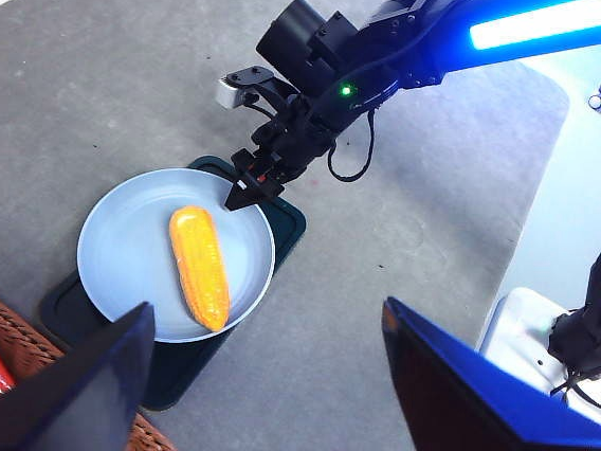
<question>Suppose the picture is rotated 270 degrees counterclockwise. Is the orange-yellow corn at (200, 266) then in the bottom or top half?
(A) bottom
(B) top</question>
<answer>(B) top</answer>
<question>If the light-blue plate at (120, 250) slid sideways at a constant speed, which way, right or left, would get it out of the photo sooner?
(A) right
(B) left</question>
<answer>(B) left</answer>
